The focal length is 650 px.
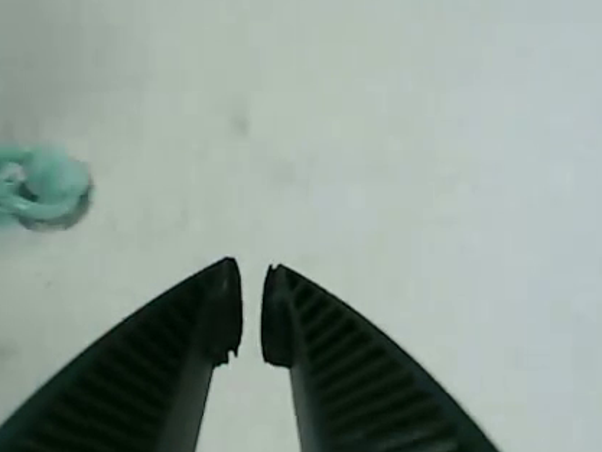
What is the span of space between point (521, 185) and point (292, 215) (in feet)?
0.289

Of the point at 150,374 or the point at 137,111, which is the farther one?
the point at 137,111

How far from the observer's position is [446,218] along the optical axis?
23.8 cm

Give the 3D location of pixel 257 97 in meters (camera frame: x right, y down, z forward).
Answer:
(-0.015, -0.043, 0.219)

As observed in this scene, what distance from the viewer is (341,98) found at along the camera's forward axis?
227 mm

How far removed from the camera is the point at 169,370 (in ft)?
0.344

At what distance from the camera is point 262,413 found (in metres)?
0.228

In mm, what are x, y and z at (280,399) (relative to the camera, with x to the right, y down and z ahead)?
(-7, 60, 230)

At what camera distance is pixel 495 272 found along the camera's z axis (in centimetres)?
24.4

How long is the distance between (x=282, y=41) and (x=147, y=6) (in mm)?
46

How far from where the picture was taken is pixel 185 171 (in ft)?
0.713

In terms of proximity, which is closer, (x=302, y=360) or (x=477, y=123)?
(x=302, y=360)

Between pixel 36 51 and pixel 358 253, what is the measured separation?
0.413 feet

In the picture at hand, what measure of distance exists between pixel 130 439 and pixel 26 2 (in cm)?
16.2

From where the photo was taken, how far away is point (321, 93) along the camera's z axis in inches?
8.85

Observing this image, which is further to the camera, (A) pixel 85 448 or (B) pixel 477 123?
(B) pixel 477 123

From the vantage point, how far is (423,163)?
0.235m

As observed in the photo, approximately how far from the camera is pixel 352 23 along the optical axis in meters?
0.225

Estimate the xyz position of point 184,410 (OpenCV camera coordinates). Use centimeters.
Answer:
(-1.9, 3.0, 10.5)

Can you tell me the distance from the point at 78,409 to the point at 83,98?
0.452 feet

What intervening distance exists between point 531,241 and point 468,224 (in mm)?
28
